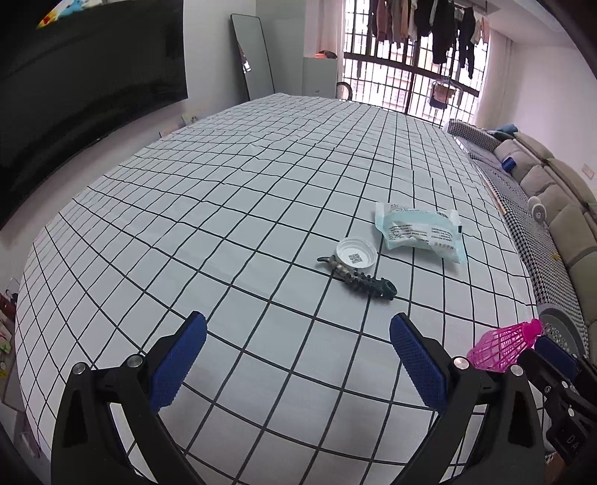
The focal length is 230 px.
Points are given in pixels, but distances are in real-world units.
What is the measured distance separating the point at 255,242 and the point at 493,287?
28.5 cm

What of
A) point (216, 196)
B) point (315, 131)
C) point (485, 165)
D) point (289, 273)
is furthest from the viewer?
point (485, 165)

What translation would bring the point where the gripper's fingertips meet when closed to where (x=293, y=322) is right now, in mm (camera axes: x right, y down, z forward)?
(-4, 23, 44)

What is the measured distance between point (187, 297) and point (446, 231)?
0.27 metres

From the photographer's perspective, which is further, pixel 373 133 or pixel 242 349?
pixel 373 133

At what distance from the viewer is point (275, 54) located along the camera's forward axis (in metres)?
1.61

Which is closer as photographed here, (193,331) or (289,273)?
(193,331)

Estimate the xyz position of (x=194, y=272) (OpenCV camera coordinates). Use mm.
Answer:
(-101, 22, 203)

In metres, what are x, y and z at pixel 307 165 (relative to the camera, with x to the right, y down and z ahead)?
(0.014, -0.139, 0.358)

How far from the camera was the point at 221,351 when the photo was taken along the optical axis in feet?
0.51

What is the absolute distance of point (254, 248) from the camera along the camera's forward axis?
0.747 ft

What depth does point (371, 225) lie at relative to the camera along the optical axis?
0.26 metres

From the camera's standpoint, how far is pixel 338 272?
0.659 ft

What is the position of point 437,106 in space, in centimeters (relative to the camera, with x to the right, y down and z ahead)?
(200.2, -206.9, 236.9)

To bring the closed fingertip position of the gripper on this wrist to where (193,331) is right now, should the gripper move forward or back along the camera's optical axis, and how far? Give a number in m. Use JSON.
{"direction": "back", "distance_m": 0.034}

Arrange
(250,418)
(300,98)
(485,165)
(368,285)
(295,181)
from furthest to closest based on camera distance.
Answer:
1. (485,165)
2. (300,98)
3. (295,181)
4. (368,285)
5. (250,418)

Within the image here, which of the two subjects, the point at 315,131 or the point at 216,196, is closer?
the point at 216,196

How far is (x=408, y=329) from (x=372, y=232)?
6.73 inches

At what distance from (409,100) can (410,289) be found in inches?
155.83

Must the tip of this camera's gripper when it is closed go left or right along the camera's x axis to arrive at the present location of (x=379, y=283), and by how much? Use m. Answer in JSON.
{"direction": "right", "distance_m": 0.069}

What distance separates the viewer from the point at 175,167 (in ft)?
1.18

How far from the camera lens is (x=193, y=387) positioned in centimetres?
13.2

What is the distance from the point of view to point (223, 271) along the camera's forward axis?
0.676 feet

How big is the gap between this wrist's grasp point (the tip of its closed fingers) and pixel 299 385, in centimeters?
6.1

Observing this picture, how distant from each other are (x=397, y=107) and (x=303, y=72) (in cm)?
211.5

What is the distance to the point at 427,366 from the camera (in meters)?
0.07

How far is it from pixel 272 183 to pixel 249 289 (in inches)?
6.89
